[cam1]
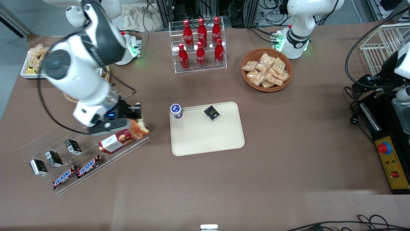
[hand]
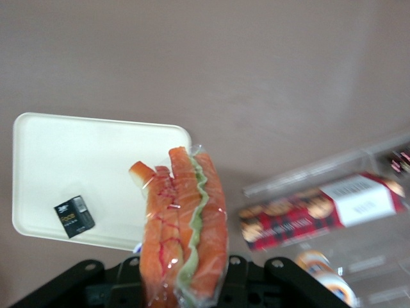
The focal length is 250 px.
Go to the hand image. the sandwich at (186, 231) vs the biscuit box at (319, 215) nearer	the sandwich
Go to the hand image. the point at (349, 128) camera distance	45.4 centimeters
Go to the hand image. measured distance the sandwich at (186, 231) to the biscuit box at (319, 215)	30.5 centimeters
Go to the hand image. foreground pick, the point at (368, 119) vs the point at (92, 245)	the point at (368, 119)
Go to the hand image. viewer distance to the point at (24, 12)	51.1 centimeters
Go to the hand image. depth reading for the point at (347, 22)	44.2 centimeters
